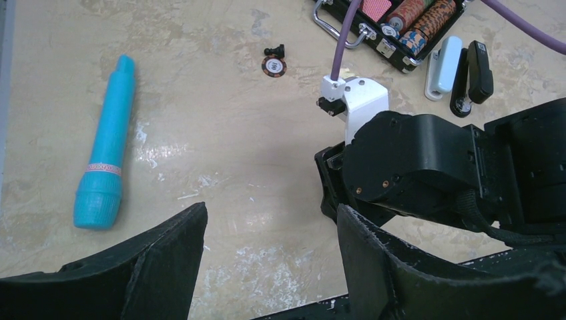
How much approach distance remains between the fingertips and the teal tube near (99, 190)? Use inches. Digits only.
=> 4.1
In which direction and by how much should the end effector translate sideways to align with the teal tube? Use inches.
=> left: 7.8
